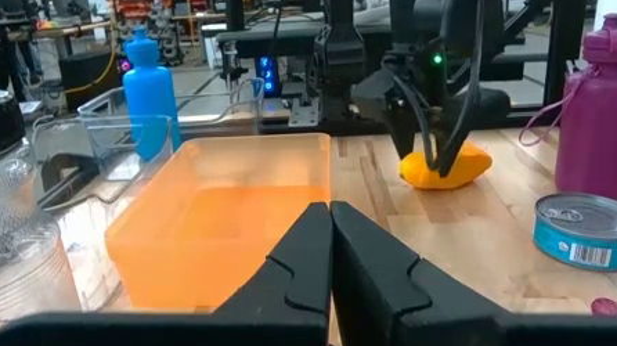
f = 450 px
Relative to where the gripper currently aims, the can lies 248 mm to the right and 147 mm down.
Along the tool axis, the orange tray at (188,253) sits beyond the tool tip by 198 mm.
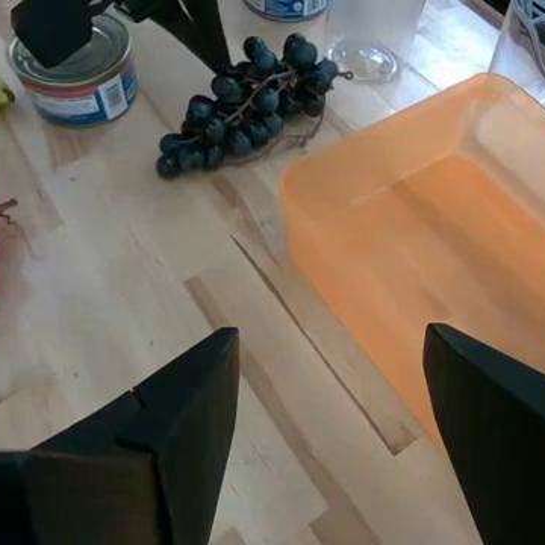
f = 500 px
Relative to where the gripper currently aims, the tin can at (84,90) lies 159 mm to the left and 51 mm up.
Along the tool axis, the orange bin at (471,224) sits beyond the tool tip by 242 mm.
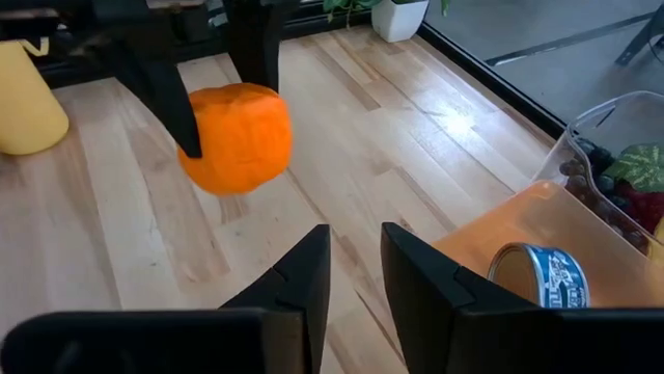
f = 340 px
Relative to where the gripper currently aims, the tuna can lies 133 mm to the right and 85 mm down.
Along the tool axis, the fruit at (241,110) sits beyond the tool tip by 90 mm.
